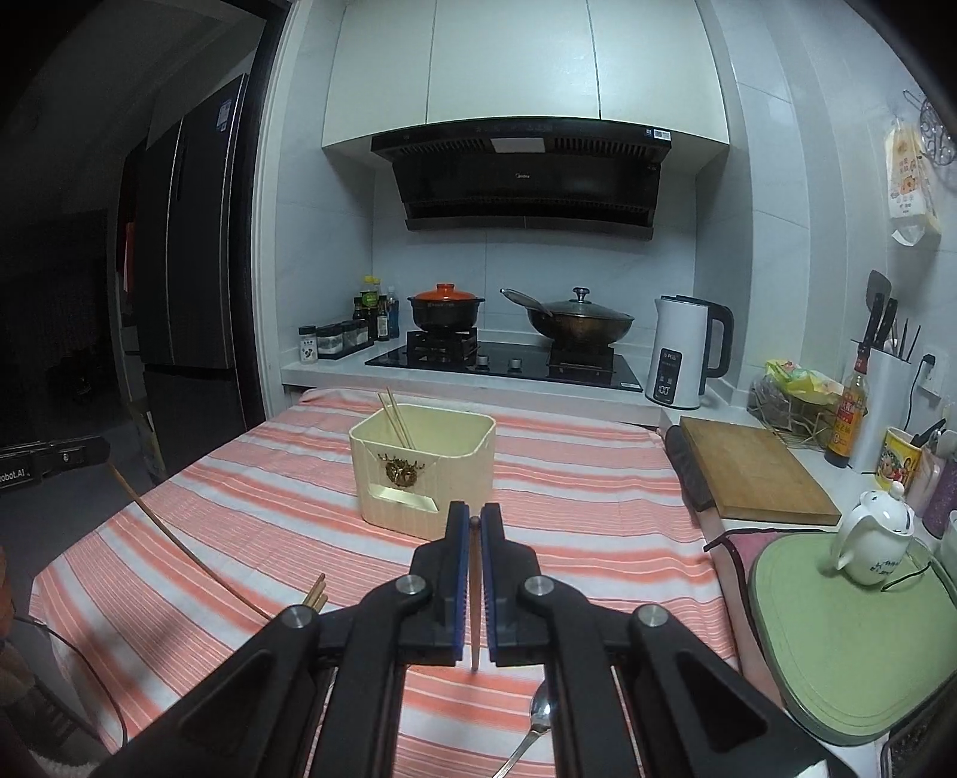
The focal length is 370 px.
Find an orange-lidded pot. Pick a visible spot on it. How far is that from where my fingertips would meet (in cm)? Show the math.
Where the fingertips would meet: pixel (475, 515), depth: about 12.9 cm
Orange-lidded pot: pixel (446, 308), depth: about 107.0 cm
Ahead = object depth - fingertip depth = 107.0 - 12.9 = 94.1 cm
Right of the fingertips: about -7.9 cm
Down from the fingertips: about -35.1 cm
Straight-line distance = sqrt(ahead^2 + right^2 + down^2) = sqrt(94.1^2 + (-7.9)^2 + (-35.1)^2) = 100.7 cm
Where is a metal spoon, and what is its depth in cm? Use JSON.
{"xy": [539, 719], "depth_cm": 21.6}
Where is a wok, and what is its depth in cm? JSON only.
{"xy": [578, 323], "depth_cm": 92.0}
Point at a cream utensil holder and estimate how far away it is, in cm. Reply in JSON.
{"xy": [425, 467], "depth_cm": 40.0}
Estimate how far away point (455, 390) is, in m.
0.863
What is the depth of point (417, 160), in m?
1.023
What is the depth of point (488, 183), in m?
1.049
